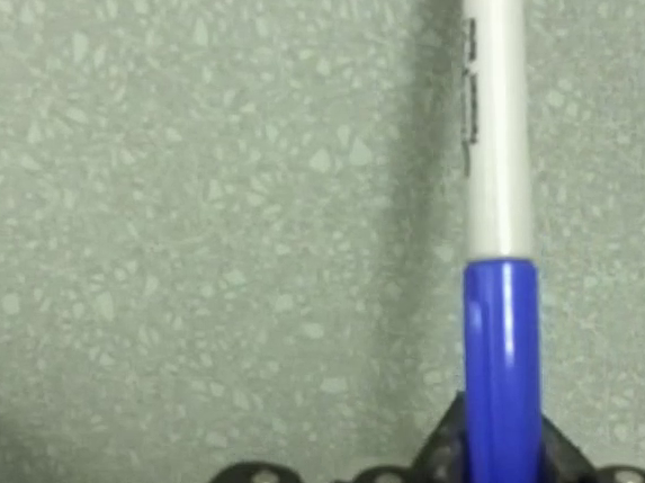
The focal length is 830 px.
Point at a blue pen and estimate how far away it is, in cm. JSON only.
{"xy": [502, 313], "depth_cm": 14.9}
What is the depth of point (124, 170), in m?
0.203
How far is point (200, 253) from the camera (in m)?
0.210
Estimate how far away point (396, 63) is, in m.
0.186
